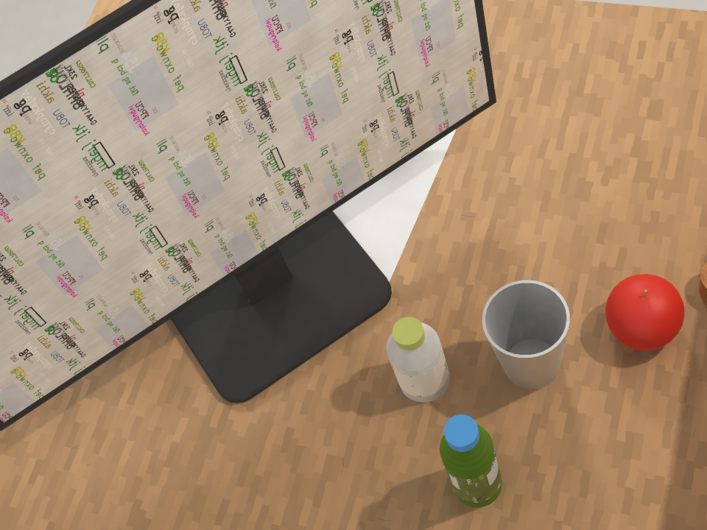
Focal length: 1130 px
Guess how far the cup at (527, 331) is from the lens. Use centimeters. 116.6 centimeters
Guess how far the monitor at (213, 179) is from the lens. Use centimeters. 104.9 centimeters
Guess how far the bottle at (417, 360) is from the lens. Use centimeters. 109.7 centimeters
